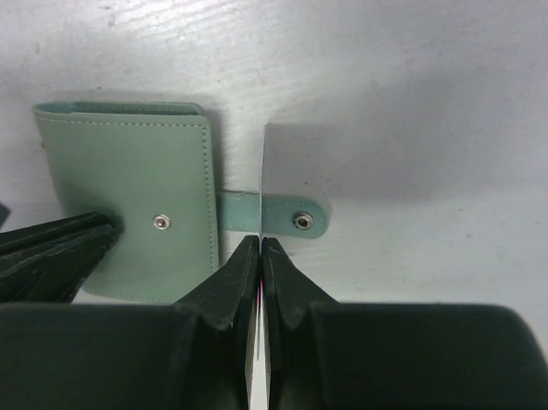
So how far away from us is the spot at pixel (524, 30) in this picture, in millimeters?
Answer: 132 mm
Give me the depth of the spot at pixel (165, 150). Use millimeters.
Answer: 154 mm
Which is the more faraway one, the spot at pixel (376, 22) or the spot at pixel (30, 74)?
Answer: the spot at pixel (30, 74)
Does the spot at pixel (330, 246) lie farther from the camera than the spot at pixel (493, 309)? Reply YES or NO.
Answer: YES
i need the depth for the spot at pixel (202, 151)
Use millimeters.
Answer: 154 mm
